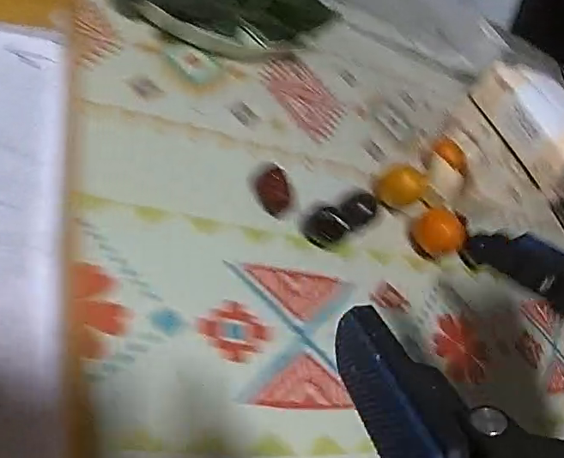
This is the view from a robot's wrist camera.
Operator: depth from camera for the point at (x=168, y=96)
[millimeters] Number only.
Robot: 337
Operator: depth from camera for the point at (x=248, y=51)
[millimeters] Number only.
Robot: 388
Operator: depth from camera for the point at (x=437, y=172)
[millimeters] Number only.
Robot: 386
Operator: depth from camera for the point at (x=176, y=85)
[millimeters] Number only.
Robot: 347
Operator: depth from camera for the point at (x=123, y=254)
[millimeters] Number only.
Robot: 254
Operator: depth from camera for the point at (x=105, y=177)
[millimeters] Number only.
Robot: 274
